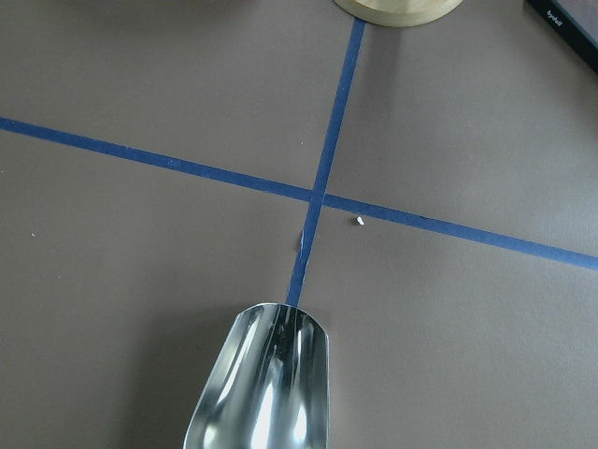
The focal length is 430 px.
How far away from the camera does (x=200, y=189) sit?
0.350 meters

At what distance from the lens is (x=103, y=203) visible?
13.73 inches

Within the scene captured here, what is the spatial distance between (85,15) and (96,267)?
0.214 m

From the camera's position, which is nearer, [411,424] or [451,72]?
[411,424]

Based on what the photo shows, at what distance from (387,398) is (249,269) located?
0.145 m

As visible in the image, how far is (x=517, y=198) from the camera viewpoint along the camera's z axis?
0.351 meters

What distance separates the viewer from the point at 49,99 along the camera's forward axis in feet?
1.174

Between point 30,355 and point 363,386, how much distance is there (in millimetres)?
260

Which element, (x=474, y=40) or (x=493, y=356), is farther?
(x=474, y=40)

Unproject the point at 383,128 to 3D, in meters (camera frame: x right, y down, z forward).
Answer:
(0.069, -0.078, 0.357)

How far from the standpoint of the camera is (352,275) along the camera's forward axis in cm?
34.3

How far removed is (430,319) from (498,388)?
0.241ft

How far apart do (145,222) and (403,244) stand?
208mm

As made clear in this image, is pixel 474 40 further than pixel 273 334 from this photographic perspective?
Yes

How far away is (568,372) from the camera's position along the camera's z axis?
336 mm

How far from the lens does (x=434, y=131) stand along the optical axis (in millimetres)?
357

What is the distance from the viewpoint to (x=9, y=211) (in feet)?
1.140

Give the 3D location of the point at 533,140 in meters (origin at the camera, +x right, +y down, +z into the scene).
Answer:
(0.192, -0.068, 0.356)

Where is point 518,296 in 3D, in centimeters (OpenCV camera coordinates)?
(17.3, 5.8, 34.2)

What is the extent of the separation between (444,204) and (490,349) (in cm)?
11.9

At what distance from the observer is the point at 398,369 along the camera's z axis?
33.5 centimetres
